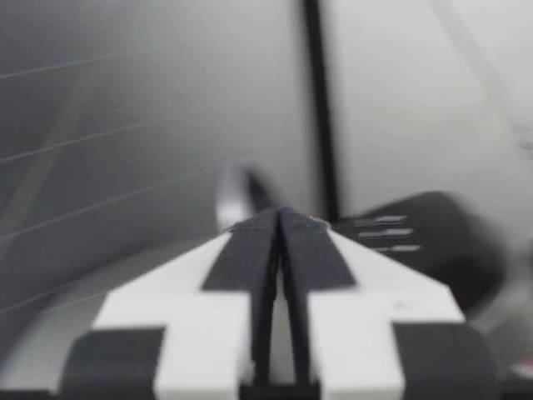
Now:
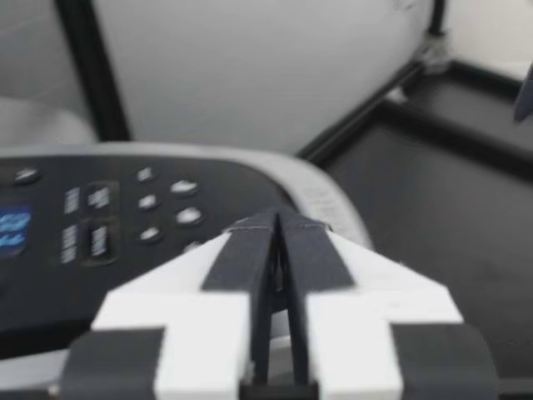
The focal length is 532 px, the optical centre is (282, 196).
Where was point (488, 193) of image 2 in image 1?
out of view
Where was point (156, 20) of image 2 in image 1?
[377, 186]
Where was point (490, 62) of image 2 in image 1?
out of view
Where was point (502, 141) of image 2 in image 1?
out of view
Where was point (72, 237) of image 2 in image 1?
hidden
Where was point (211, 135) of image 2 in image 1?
hidden
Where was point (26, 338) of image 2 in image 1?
hidden
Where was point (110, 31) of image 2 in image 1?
[348, 192]
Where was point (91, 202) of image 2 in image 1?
hidden
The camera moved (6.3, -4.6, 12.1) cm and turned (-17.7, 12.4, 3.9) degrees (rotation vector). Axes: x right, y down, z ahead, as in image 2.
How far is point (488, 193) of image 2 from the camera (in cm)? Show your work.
Match in image 1: out of view, so can't triangulate
Estimated depth: about 58.1 cm
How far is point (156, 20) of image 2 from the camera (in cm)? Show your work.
Match in image 1: (377, 186)
Lens distortion: small
Corrected for the turn = (377, 186) rotated by (17.7, -12.4, -3.9) degrees = (255, 13)
Shift in x = 255 - 156 = 99 px
Pixels from centre = 255 - 282 = -27 px
Depth = (focal length * move right - pixels from centre * move ahead) / shift = (532 * 6.3 - (-27) * 12.1) / 99 = (3351.6 - (-326.7)) / 99 = 3678.3 / 99 = 37.2 cm
